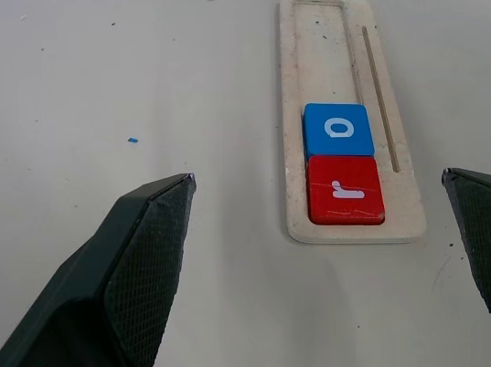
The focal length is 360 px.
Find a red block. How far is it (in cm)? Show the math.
Pixel: (343, 182)
Opposite edges: (308, 190), (380, 190)
Size in pixels = 380 - 308 = 72 px
Real size ≈ 3.3 cm
Depth = focal length · real size / size in pixels = 360 · 3.3 / 72 = 16.5 cm
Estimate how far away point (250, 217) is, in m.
0.166
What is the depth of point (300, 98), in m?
0.206
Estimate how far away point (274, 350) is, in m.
0.139
